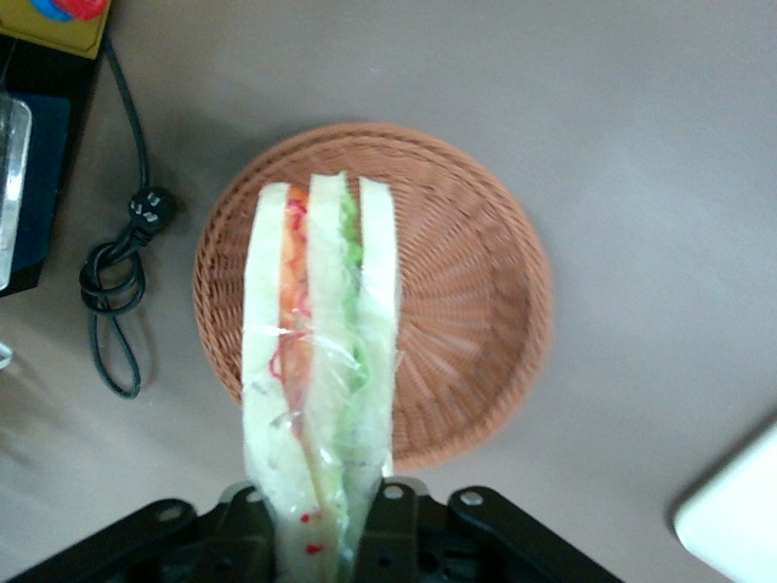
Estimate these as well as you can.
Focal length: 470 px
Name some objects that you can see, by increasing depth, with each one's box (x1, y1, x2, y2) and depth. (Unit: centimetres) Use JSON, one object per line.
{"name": "yellow box", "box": [0, 0, 110, 58], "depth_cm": 34.9}
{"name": "black power cord", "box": [79, 38, 176, 400], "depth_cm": 40.5}
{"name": "brown wicker basket", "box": [194, 123, 551, 469], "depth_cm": 40.6}
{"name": "white plastic object", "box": [674, 424, 777, 583], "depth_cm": 44.4}
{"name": "white plastic object", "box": [0, 341, 15, 370], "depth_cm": 49.8}

